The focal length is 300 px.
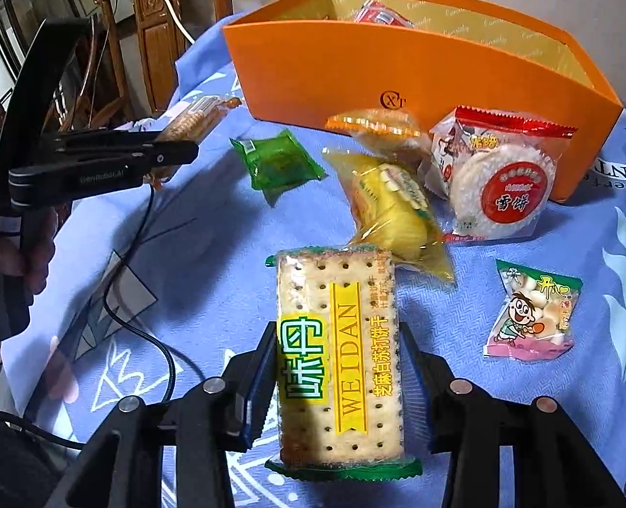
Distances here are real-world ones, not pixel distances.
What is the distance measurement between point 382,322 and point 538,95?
0.602 feet

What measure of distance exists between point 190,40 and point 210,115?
16.18 inches

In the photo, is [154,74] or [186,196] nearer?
[186,196]

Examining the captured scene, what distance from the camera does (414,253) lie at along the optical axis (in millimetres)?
164

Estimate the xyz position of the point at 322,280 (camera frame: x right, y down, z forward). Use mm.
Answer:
(4, 10, 118)

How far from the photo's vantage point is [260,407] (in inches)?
3.18

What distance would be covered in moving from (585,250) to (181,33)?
0.786 metres

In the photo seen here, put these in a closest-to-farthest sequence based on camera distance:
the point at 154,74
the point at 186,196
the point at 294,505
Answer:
the point at 294,505 < the point at 186,196 < the point at 154,74

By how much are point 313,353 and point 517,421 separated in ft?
0.244

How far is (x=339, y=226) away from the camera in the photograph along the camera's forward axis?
219 millimetres

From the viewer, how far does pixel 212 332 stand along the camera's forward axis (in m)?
0.191

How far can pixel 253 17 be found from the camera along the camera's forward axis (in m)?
0.228

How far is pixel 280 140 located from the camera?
0.767ft

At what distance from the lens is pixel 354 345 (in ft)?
0.348

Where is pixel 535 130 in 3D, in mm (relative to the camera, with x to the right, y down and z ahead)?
(129, -73, 128)

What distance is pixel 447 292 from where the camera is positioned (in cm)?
18.0

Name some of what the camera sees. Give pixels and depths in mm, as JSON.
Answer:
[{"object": "Weidan crackers", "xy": [340, 355], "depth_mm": 105}]

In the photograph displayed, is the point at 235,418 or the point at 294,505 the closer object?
the point at 235,418
